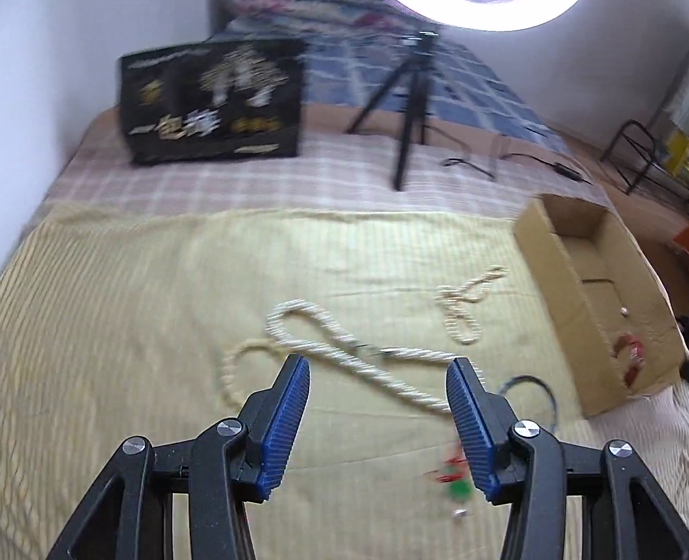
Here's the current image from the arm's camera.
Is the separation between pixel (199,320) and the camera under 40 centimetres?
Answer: yep
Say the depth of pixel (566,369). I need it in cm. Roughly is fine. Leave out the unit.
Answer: 27
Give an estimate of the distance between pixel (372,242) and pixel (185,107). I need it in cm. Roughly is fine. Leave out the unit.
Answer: 27
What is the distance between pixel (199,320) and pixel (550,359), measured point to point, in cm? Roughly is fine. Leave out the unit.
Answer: 33
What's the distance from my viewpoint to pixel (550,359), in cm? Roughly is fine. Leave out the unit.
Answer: 28
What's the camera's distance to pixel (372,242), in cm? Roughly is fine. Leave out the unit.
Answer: 33
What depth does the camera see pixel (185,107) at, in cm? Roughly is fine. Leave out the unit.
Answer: 32
